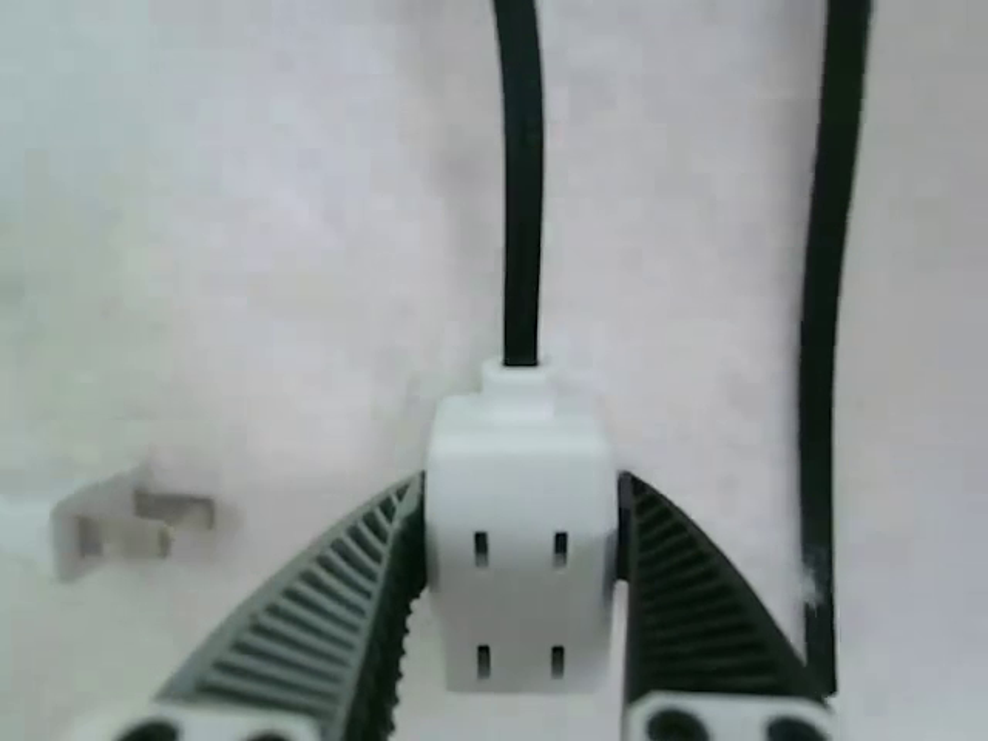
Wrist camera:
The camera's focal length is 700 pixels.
how long is the white plug at (519, 470) actually, not in the image
[A] 51 millimetres
[B] 85 millimetres
-> A
Find the true width of the white plug at (519, 470).
[A] 78 millimetres
[B] 47 millimetres
[C] 28 millimetres
-> C
From where this photo was taken, how far away is the white plug at (519, 470)?
[A] 330 millimetres
[B] 100 millimetres
[C] 149 millimetres
[D] 222 millimetres
-> B
